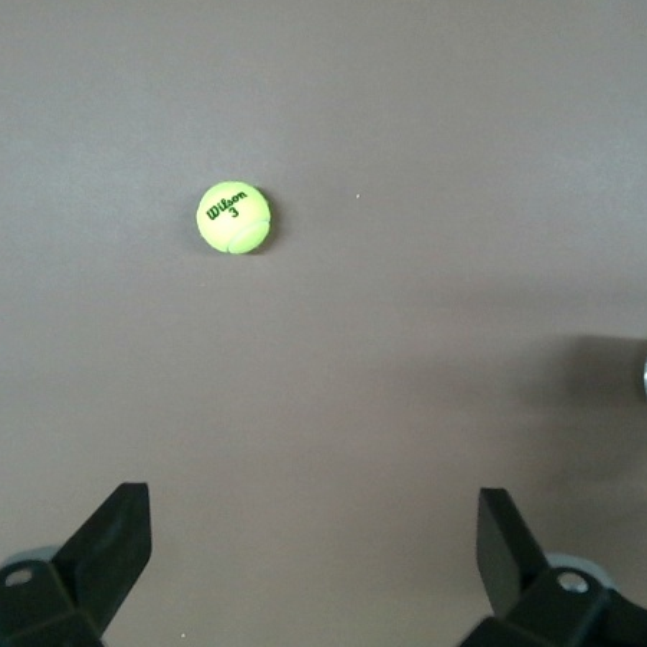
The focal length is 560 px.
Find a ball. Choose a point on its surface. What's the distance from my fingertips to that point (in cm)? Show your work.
Where the fingertips would meet: at (314, 518), depth: about 16.4 cm
Ball: at (235, 216), depth: about 50.7 cm
Ahead = object depth - fingertip depth = 50.7 - 16.4 = 34.3 cm
Right of the fingertips: about -9.4 cm
Down from the fingertips: about -14.6 cm
Total distance = sqrt(ahead^2 + right^2 + down^2) = sqrt(34.3^2 + (-9.4)^2 + (-14.6)^2) = 38.4 cm
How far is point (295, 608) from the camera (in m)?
0.631
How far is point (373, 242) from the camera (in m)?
0.573
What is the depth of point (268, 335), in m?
0.586
